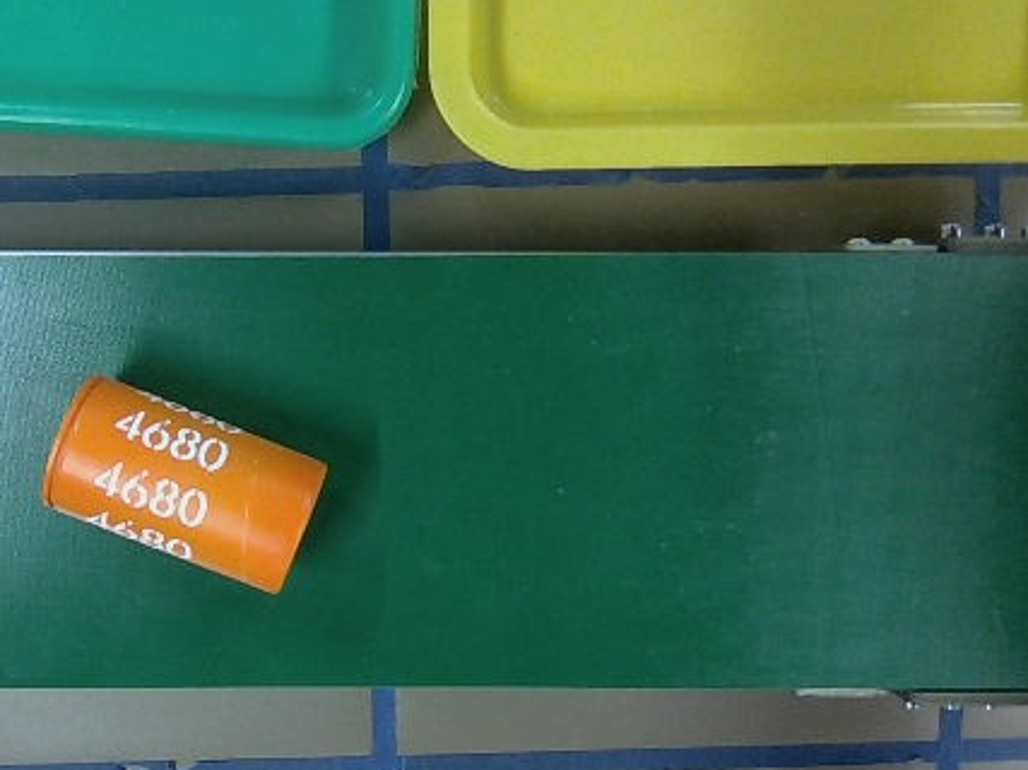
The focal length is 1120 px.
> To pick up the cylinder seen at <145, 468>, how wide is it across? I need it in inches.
1.8
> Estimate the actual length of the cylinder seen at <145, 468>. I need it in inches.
3.2
